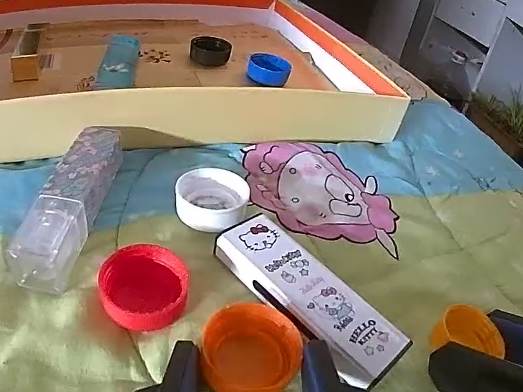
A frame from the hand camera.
Operator: As seen in the frame, should the orange-rimmed tray at column 148, row 132 be carried up or down to reach the red cap at column 143, row 287?
Robot: down
Operator: To head to the orange-rimmed tray at column 148, row 132, should the Hello Kitty box at column 313, row 297 move down or up in the image?
Robot: up
Operator: In relation to the Hello Kitty box at column 313, row 297, is the white cap at column 212, row 197 right or left in the image?
Robot: left
Operator: The blue cap at column 269, row 68 stays put while the red cap at column 143, row 287 is moved to it. Is that move closer to the camera or farther from the camera?
Robot: farther
